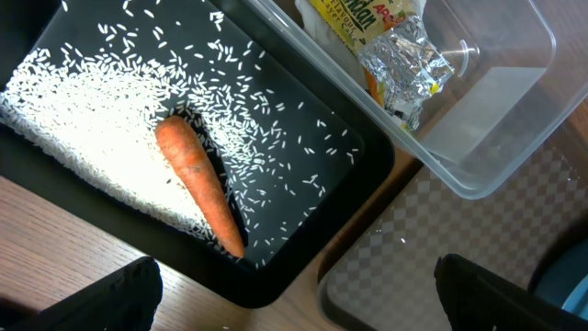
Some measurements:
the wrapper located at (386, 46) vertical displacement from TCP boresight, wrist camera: up: 5cm
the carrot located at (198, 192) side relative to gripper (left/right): left
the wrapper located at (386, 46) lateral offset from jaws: right: 7cm
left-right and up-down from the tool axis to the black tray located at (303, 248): right: 1cm and down: 11cm
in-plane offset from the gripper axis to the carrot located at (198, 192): left: 8cm and down: 5cm
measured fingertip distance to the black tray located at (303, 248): 18cm
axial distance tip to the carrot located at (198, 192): 13cm
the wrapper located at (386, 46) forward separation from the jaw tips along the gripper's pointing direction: 17cm
